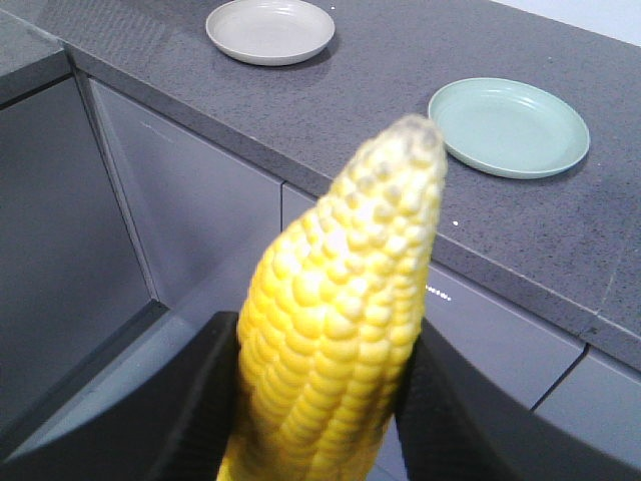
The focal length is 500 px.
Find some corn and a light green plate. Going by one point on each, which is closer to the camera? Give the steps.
Corn: pixel (333, 311), depth ≈ 9.4 cm
Light green plate: pixel (506, 127), depth ≈ 64.5 cm
Compare the depths: 9.4 < 64.5
Closer to the camera: corn
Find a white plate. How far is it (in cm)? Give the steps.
Location: (258, 32)
Opposite edges: (207, 33), (334, 33)
Span in the image = 334 - 207 = 127 px
Real span ≈ 19.1 cm
Depth = focal length × real span / span in the image = 500 × 19.1 / 127 = 75.2 cm
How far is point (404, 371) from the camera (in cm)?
9.0
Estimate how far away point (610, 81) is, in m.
0.748
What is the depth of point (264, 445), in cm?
10.6
